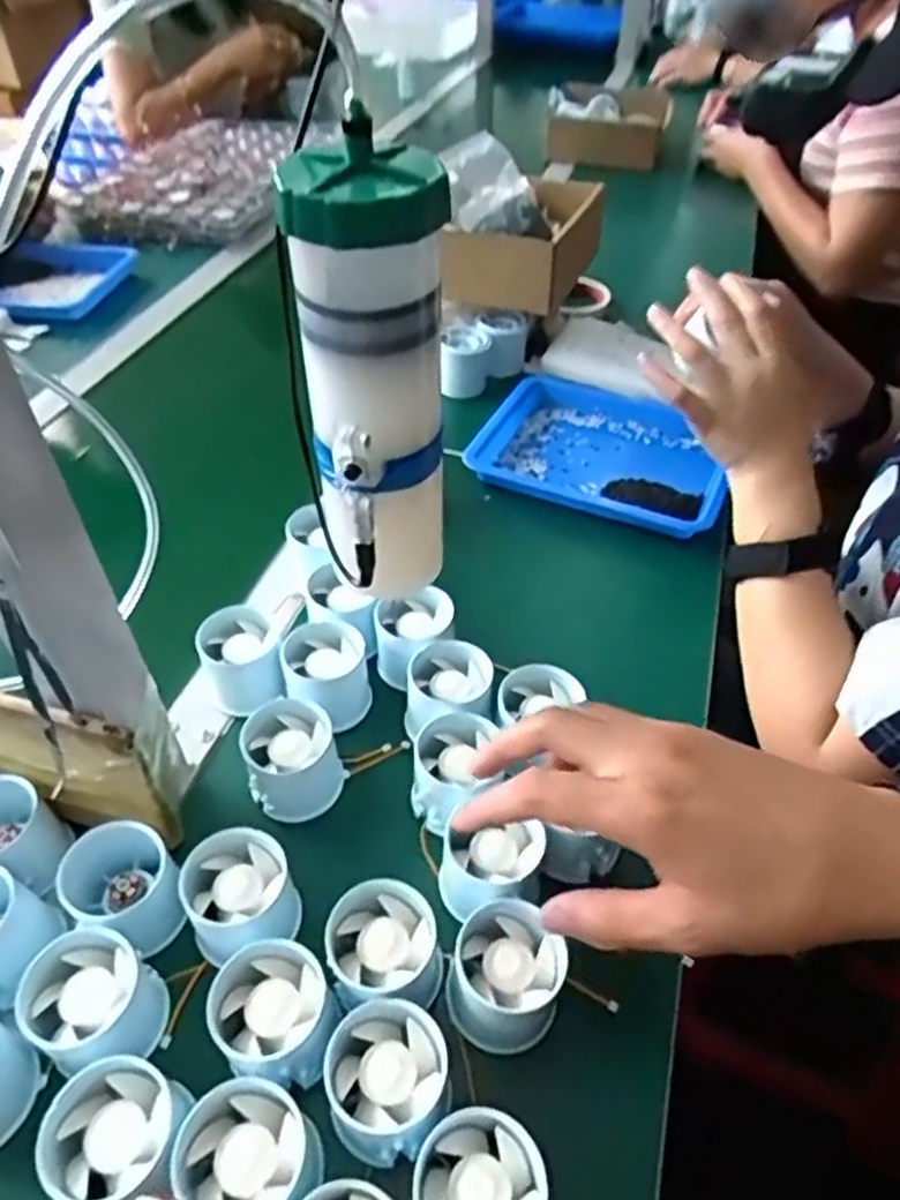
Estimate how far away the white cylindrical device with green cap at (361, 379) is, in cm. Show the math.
Opposite edges: (361, 103), (361, 589)
True size ≈ 19.5 cm
Size in pixels = 589 - 103 = 486 px
Focal length ≈ 790 px
Distance from the camera = focal length · true size / size in pixels = 790 · 19.5 / 486 = 31.7 cm
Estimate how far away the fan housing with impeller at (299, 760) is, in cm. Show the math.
Opposite edges: (292, 698), (292, 824)
True size ≈ 7.4 cm
Size in pixels = 824 - 698 = 126 px
Distance from the camera = focal length · true size / size in pixels = 790 · 7.4 / 126 = 46.4 cm
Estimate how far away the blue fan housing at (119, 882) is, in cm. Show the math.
Opposite edges: (141, 823), (141, 956)
True size ≈ 6.8 cm
Size in pixels = 956 - 823 = 133 px
Distance from the camera = focal length · true size / size in pixels = 790 · 6.8 / 133 = 40.4 cm
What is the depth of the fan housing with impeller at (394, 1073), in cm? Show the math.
Opposite edges: (385, 997), (385, 1169)
True size ≈ 7.6 cm
Size in pixels = 1169 - 997 = 172 px
Distance from the camera = focal length · true size / size in pixels = 790 · 7.6 / 172 = 34.9 cm
